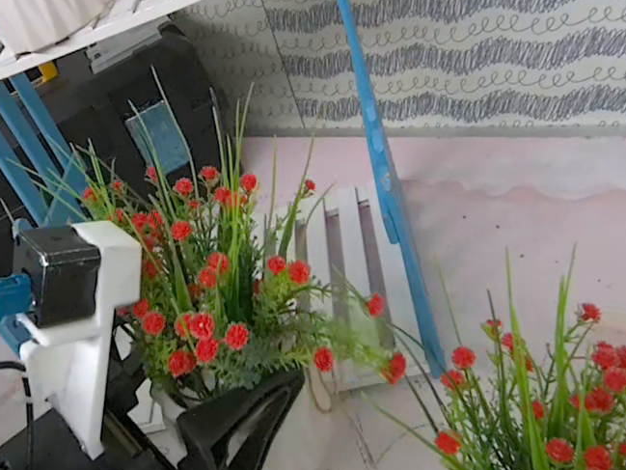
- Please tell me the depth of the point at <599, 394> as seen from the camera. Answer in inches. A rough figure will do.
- 11 inches
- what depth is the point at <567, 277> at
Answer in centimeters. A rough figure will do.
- 50 centimeters
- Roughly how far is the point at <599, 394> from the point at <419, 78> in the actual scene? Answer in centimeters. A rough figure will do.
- 47 centimeters
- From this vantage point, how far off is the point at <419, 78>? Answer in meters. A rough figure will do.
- 0.69 meters
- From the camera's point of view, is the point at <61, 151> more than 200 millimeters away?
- Yep
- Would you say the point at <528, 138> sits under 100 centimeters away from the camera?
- Yep
